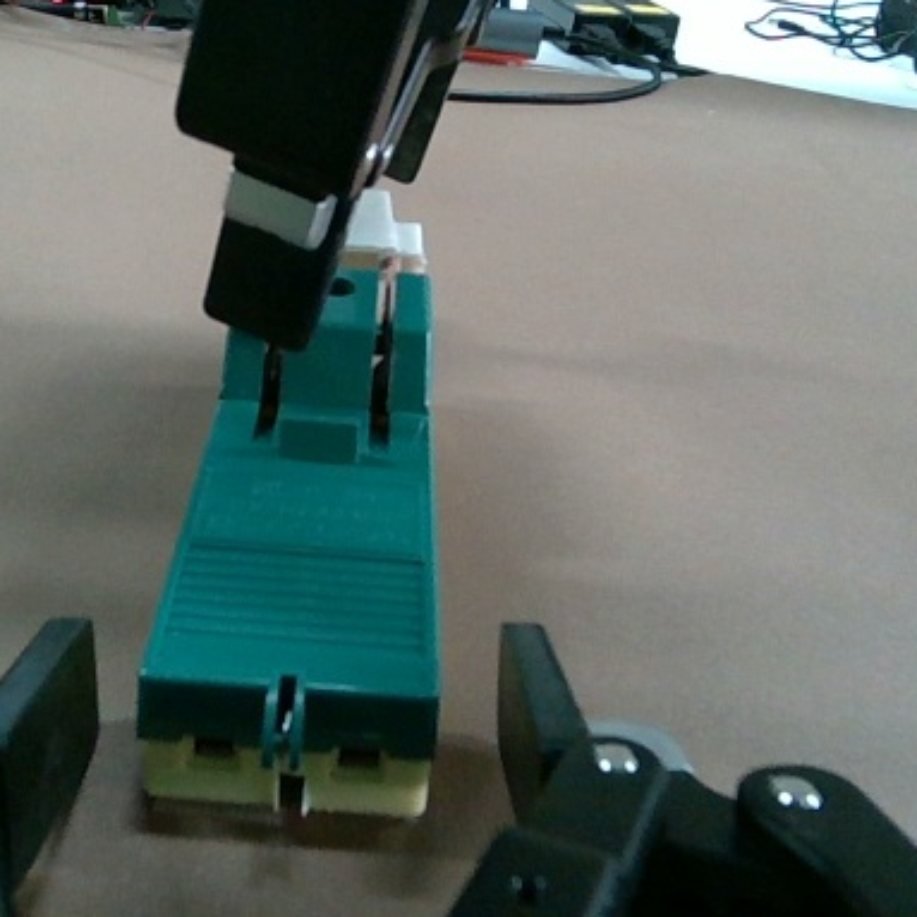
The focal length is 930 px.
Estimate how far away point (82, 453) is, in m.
0.216
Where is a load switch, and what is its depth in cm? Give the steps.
Pixel: (293, 559)
Edges: (190, 493), (434, 508)
Apparent size = √((434 − 190)² + (508 − 493)²) = 244 px
True size ≈ 4.2 cm
Distance from the camera = focal length × true size / apparent size = 930 × 4.2 / 244 = 16.0 cm
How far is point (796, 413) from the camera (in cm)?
25.7
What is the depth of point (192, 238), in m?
0.327
